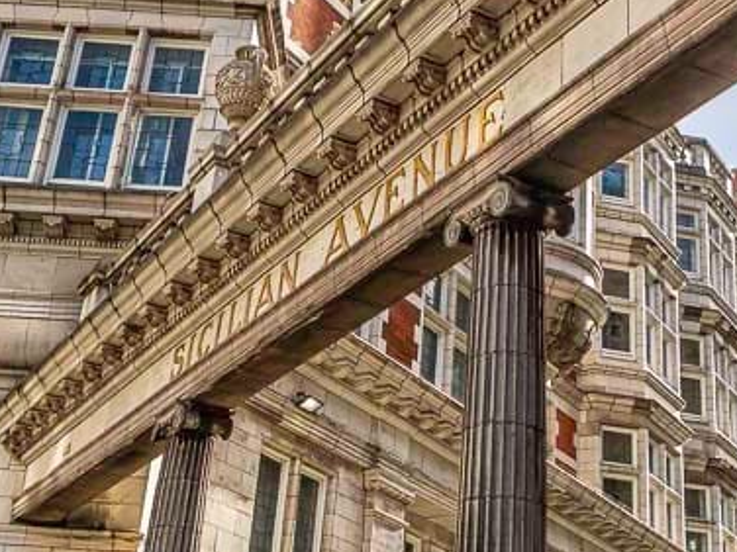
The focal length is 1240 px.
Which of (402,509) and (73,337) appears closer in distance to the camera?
(73,337)

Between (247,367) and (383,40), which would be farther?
(247,367)

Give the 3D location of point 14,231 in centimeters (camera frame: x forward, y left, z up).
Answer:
(2231, 622, 82)

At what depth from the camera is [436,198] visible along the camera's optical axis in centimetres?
1111

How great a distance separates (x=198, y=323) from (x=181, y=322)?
51 cm

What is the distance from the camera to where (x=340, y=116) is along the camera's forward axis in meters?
12.3

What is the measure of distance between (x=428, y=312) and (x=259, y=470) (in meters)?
7.65

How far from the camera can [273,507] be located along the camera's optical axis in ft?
69.4

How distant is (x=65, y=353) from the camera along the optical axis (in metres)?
18.4

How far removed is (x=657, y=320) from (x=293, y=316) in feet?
90.1

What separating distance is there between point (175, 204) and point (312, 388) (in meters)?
5.84

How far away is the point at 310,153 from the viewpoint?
12.7 m

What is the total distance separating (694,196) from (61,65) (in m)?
27.7

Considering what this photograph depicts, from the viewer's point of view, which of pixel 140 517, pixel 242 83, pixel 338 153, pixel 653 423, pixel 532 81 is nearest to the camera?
pixel 532 81

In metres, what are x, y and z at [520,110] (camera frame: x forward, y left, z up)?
(10.27, -1.28, 1.40)

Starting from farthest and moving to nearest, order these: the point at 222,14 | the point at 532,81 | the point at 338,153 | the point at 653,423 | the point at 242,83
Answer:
the point at 653,423, the point at 222,14, the point at 242,83, the point at 338,153, the point at 532,81

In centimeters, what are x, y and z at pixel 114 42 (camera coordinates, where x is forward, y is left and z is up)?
(2492, 510, 473)

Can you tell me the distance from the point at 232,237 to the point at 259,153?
1237 millimetres

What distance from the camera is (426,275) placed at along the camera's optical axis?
12013 mm

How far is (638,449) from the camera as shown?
115 ft

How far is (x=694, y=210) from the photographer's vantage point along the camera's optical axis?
149 ft

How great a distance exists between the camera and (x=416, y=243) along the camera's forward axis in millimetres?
11426

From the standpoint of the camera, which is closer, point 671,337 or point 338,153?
point 338,153
